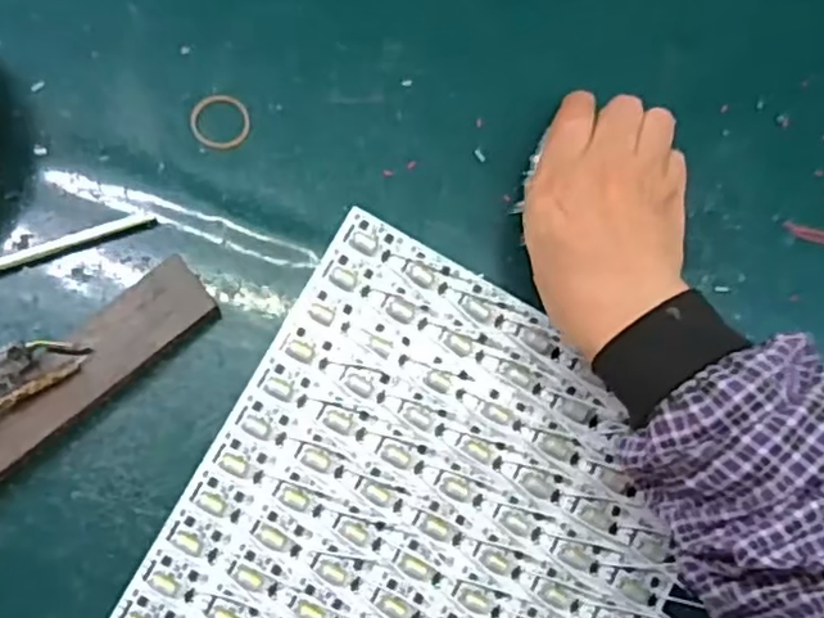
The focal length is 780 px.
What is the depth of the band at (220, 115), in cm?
42.1
